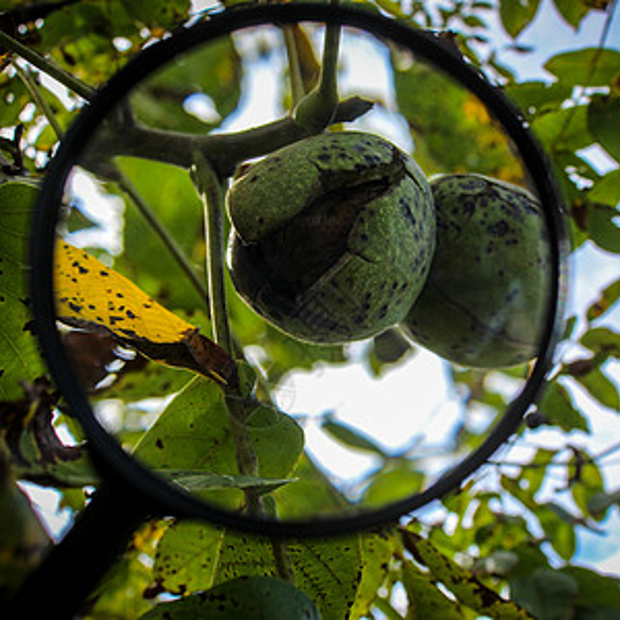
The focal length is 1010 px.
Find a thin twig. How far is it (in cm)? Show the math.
Pixel: (162, 234)
Edge pixels: (118, 172), (209, 302)
Span in the image = √((209 - 118)² + (302 - 172)²) = 159 px
Actual span ≈ 4.5 cm
Depth = focal length · actual span / span in the image = 1010 · 4.5 / 159 = 28.6 cm
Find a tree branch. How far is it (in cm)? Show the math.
Pixel: (211, 143)
Edge pixels: (89, 153), (370, 108)
Span in the image = √((370 - 89)² + (153 - 108)²) = 285 px
Actual span ≈ 6.7 cm
Depth = focal length · actual span / span in the image = 1010 · 6.7 / 285 = 23.7 cm
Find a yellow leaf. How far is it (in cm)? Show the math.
Pixel: (131, 317)
Edge pixels: (56, 269), (234, 379)
Span in the image = √((234 - 56)² + (379 - 269)²) = 209 px
Actual span ≈ 4.1 cm
Depth = focal length · actual span / span in the image = 1010 · 4.1 / 209 = 19.8 cm
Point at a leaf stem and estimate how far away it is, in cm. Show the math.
Pixel: (220, 319)
Edge pixels: (199, 153), (257, 513)
Span in the image = √((257 - 199)² + (513 - 153)²) = 365 px
Actual span ≈ 8.1 cm
Depth = focal length · actual span / span in the image = 1010 · 8.1 / 365 = 22.4 cm
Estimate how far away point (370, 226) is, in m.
0.206
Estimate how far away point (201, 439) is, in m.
0.227
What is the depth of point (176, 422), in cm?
22.5
